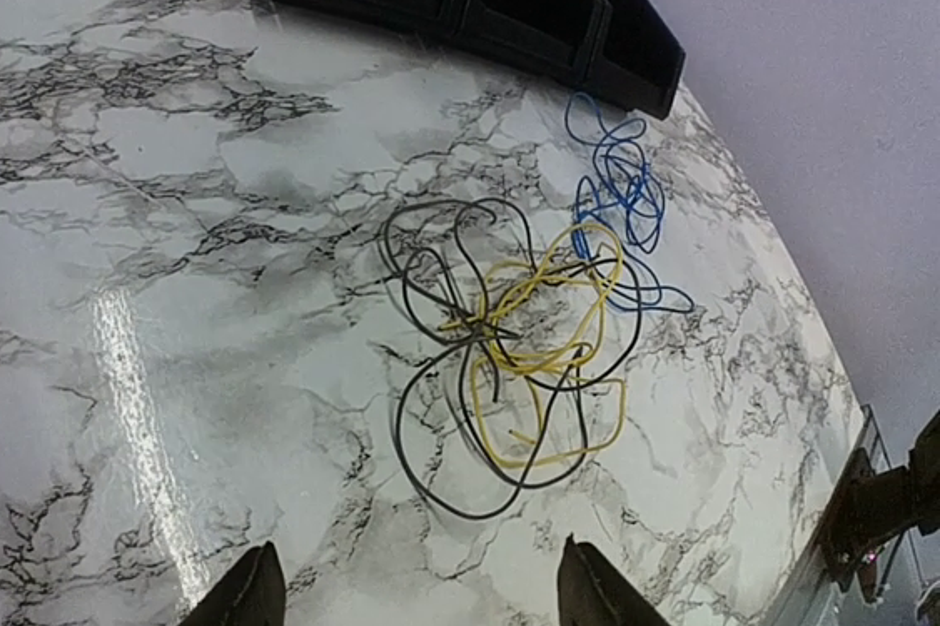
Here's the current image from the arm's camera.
### Horizontally, is the gripper on the left of the marble at (144, 346)?
nope

### Is 4 cm forward too far, in the sense that the gripper's fingertips would go past the marble at (144, 346)?
nope

